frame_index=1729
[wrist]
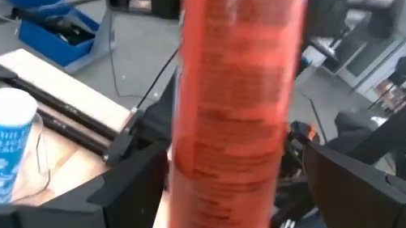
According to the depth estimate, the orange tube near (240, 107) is 9.0 centimetres from the camera.
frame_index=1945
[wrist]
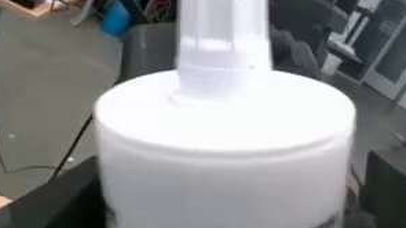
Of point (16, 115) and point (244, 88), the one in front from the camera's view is point (244, 88).
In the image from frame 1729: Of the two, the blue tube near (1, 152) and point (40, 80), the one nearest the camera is the blue tube near (1, 152).
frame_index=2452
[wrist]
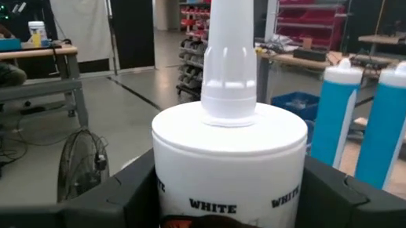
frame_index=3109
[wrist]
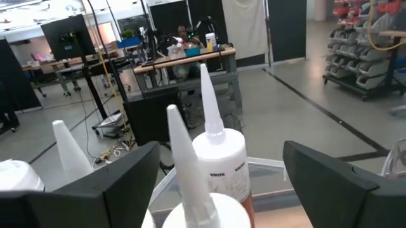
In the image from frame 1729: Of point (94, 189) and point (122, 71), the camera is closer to point (94, 189).
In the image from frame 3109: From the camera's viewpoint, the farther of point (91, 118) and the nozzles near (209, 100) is point (91, 118).
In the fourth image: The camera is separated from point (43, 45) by 440.6 centimetres.
